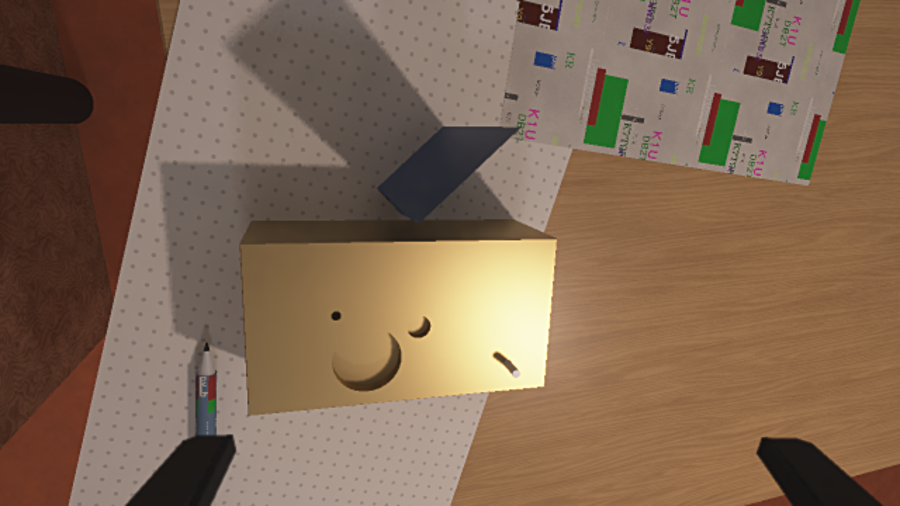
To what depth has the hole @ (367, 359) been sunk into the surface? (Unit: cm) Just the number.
0.8
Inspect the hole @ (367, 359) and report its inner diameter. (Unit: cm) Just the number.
4.1
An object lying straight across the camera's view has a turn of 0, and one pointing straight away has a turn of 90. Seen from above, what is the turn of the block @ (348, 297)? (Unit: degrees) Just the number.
2
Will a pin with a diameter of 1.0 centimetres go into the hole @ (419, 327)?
yes
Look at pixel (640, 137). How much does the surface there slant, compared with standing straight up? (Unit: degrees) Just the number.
90
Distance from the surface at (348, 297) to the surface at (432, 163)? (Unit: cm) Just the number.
9.1
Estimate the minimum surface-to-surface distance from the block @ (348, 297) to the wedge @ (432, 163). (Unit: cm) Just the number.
0.4
